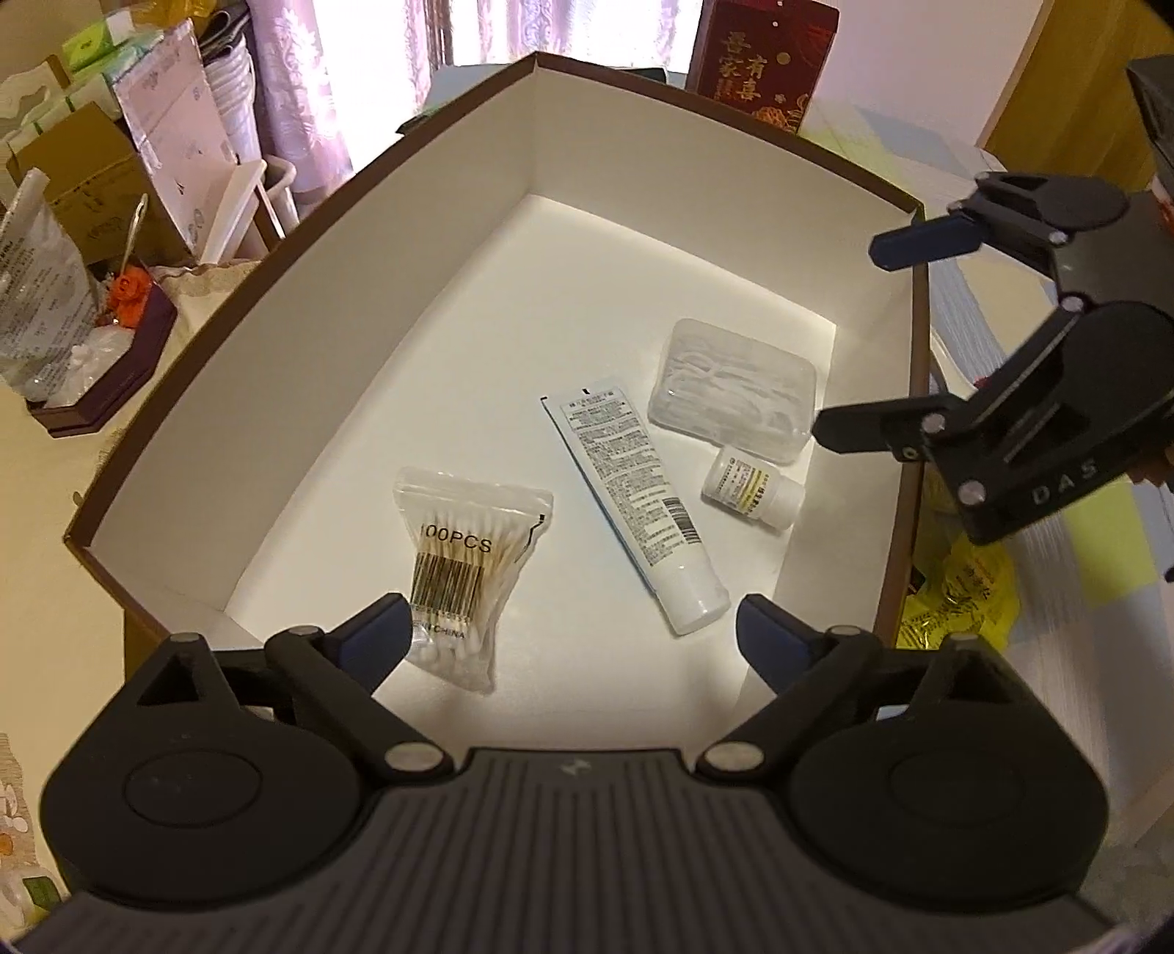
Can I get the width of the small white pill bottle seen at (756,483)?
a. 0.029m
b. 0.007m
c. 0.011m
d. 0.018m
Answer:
a
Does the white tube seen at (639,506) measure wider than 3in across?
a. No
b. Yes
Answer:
a
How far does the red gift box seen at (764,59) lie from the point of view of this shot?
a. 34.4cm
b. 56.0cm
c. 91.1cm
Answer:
a
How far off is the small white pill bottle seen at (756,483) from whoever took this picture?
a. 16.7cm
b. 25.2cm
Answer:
b
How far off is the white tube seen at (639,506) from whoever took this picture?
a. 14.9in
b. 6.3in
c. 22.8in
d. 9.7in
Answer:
d
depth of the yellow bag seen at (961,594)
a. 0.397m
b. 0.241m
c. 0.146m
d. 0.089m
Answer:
b
